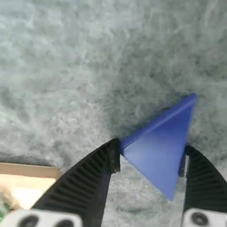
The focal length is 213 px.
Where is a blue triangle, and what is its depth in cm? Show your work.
Location: (163, 142)
Edges: (130, 135), (184, 147)
Size in pixels = sqrt((184 - 130)**2 + (147 - 135)**2) = 55 px
Real size ~ 2.8 cm
Distance from the camera = focal length * real size / size in pixels = 213 * 2.8 / 55 = 10.8 cm
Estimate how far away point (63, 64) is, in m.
0.096
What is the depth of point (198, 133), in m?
0.111
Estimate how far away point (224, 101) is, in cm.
10.2
